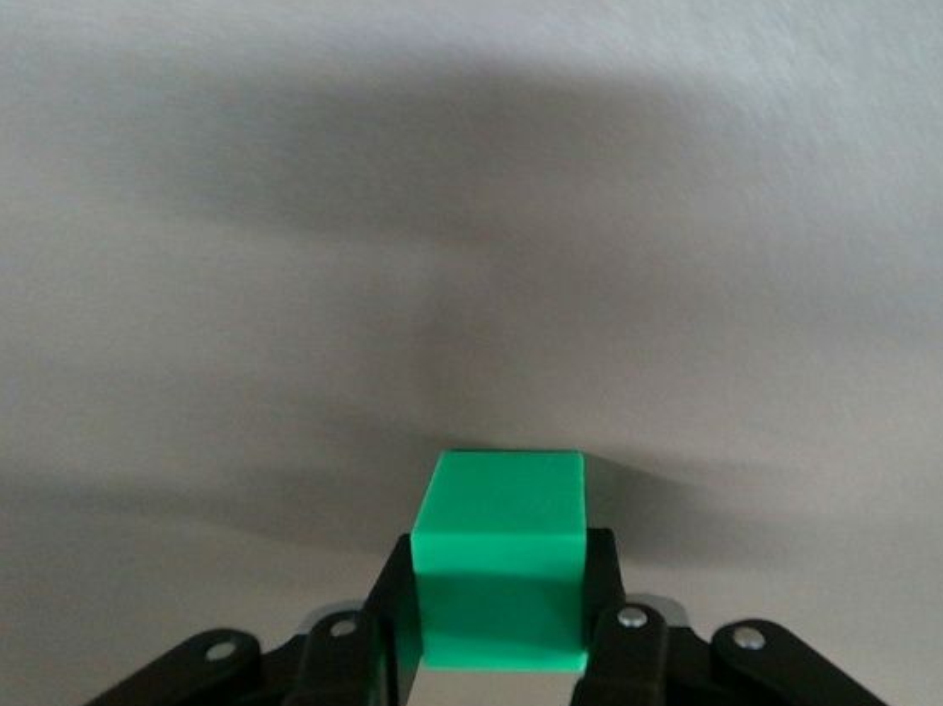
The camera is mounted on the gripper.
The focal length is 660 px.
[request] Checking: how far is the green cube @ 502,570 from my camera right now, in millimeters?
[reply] 133 millimeters
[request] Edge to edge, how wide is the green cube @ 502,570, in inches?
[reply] 1.4 inches
